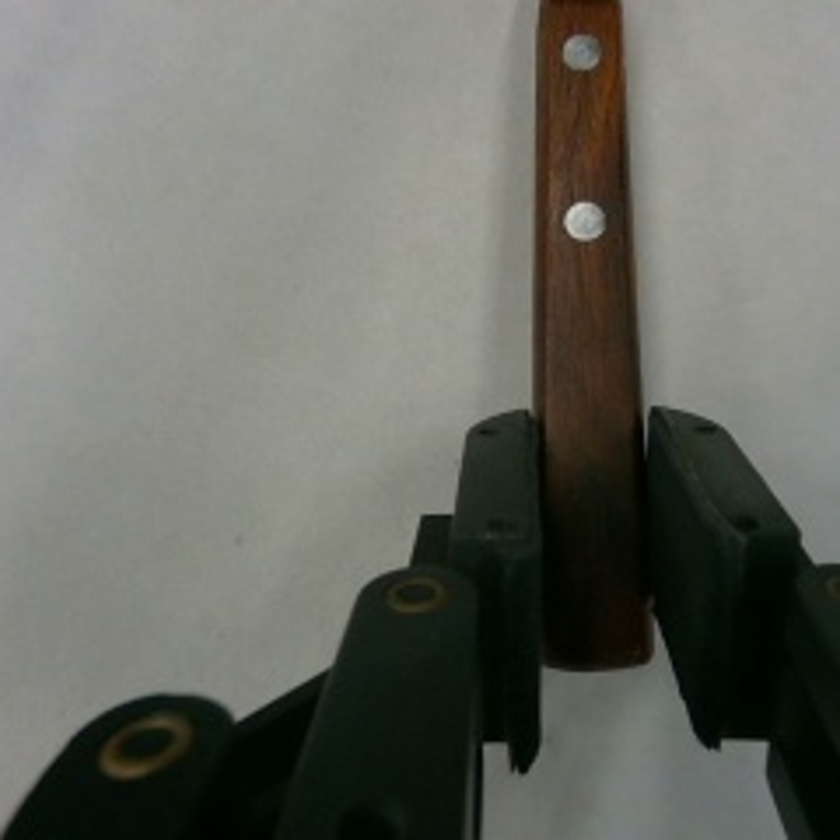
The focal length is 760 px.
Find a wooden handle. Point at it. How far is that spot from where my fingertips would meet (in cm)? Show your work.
Where the fingertips would meet: at (592, 471), depth ≈ 11.4 cm
Wooden handle: at (586, 372), depth ≈ 9.4 cm
Ahead = object depth - fingertip depth = 9.4 - 11.4 = -2.0 cm
Right of the fingertips ≈ -0.2 cm
Down from the fingertips ≈ -1.3 cm
Distance = √(ahead² + right² + down²) = √((-2.0)² + (-0.2)² + (-1.3)²) = 2.4 cm
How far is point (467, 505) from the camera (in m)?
0.078
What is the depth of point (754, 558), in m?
0.069
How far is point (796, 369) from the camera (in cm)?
12.1
